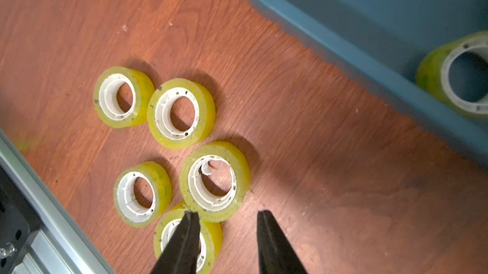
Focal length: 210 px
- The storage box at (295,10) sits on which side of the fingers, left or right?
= right
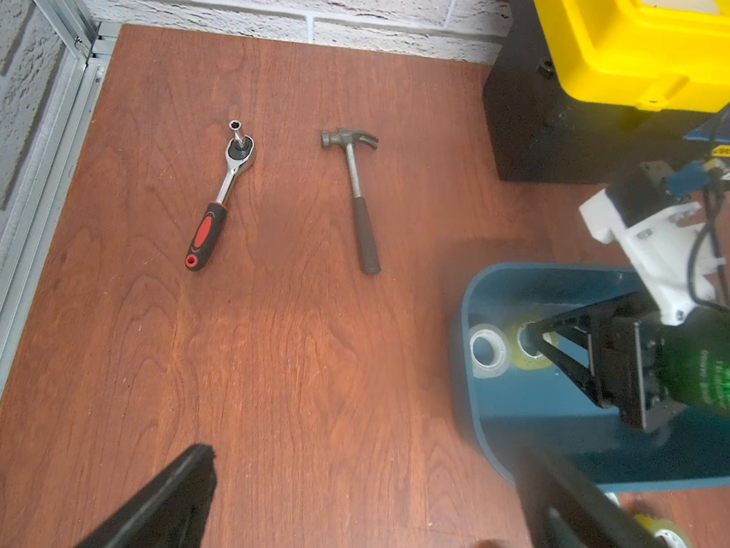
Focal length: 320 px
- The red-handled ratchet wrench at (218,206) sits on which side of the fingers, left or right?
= left
